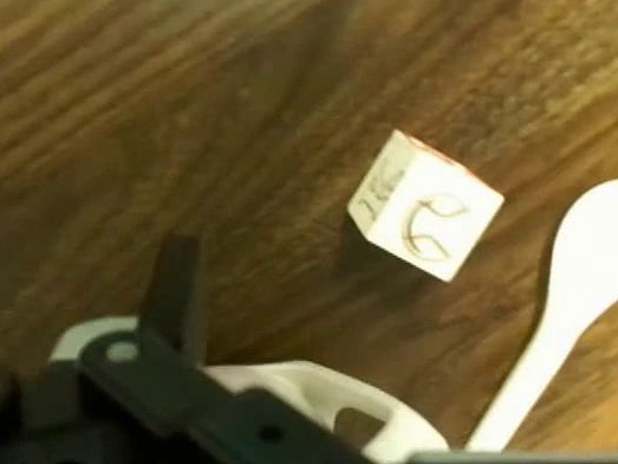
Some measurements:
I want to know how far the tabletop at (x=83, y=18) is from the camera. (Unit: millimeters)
252 mm
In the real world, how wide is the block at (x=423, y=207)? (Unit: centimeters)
4.0 cm
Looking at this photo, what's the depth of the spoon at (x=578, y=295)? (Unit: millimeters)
296 mm
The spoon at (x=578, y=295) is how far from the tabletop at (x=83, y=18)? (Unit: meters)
0.187 m
